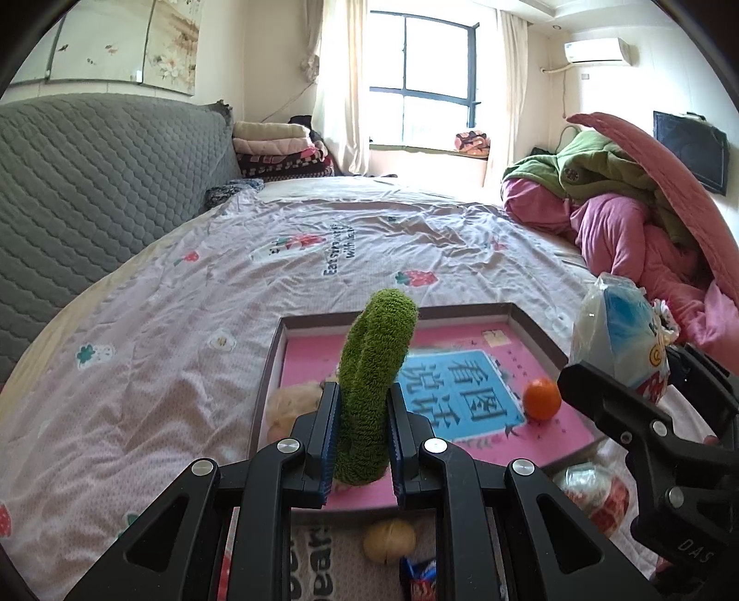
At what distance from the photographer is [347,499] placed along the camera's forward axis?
172 mm

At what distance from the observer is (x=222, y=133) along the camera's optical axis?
1.25 meters

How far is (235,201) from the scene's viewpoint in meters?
0.83

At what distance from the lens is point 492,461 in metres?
0.19

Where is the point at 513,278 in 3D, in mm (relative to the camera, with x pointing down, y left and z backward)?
(-73, -280, -482)

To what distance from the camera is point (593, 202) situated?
0.56 metres

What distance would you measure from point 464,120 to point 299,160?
2536mm

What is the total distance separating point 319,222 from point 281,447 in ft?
2.25

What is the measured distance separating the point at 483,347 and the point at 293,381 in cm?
21.9

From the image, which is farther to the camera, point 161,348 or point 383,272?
point 383,272

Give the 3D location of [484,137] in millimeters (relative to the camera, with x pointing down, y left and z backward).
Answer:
(-1902, -1269, -2394)

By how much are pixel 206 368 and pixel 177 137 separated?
3.735 ft

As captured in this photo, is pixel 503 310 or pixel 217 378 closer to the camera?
pixel 217 378

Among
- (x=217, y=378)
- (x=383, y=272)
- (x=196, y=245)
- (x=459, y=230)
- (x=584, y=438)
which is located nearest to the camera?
(x=584, y=438)

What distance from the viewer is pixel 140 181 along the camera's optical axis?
628 millimetres

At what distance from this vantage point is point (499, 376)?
0.28m

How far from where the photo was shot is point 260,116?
2047 millimetres

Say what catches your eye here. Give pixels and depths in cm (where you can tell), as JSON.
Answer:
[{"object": "small yellowish ball", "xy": [389, 539], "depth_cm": 13.2}, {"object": "shallow box", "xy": [272, 370], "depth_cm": 26.7}, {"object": "fuzzy green band", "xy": [375, 370]}, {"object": "pale plush toy", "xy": [295, 402], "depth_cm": 19.4}, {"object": "blue snack packet", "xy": [418, 577]}, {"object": "grey headboard", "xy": [92, 194]}]
